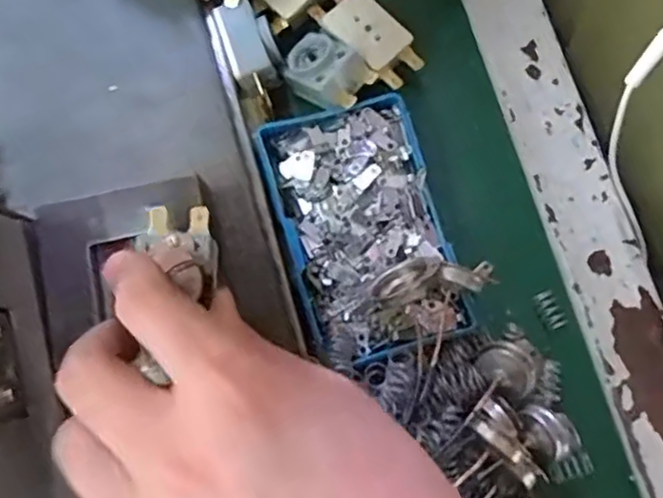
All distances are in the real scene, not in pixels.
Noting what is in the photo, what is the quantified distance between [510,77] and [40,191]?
0.229 meters

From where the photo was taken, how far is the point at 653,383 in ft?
1.001

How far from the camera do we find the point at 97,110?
11.82 inches

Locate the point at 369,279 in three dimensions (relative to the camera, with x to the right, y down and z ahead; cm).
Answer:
(1.7, 1.3, 29.7)

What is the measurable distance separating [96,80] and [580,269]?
0.241m

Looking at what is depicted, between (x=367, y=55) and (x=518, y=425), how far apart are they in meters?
0.179

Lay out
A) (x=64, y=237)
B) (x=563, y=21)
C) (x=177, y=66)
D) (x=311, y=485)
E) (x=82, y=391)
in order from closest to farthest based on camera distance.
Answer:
(x=311, y=485), (x=82, y=391), (x=64, y=237), (x=177, y=66), (x=563, y=21)

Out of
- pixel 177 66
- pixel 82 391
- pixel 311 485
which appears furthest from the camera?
pixel 177 66

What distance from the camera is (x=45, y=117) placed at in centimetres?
30.1

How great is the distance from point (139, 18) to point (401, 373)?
197 mm

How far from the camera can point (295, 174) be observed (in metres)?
0.304

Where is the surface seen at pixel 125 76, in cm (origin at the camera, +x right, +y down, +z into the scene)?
(-9.3, -7.8, 30.2)

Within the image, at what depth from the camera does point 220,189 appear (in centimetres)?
29.6

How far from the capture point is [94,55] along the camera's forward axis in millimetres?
303

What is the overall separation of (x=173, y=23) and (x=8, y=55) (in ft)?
0.251

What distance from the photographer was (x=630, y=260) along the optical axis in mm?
313

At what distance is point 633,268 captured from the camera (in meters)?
0.313

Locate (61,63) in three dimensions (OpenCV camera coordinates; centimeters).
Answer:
(-12.3, -8.4, 30.4)

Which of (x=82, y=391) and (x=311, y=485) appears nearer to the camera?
(x=311, y=485)

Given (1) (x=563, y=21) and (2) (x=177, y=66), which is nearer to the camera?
(2) (x=177, y=66)

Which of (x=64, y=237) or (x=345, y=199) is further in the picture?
(x=345, y=199)

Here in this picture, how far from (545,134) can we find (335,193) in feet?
0.364

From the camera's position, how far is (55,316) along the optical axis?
0.269m
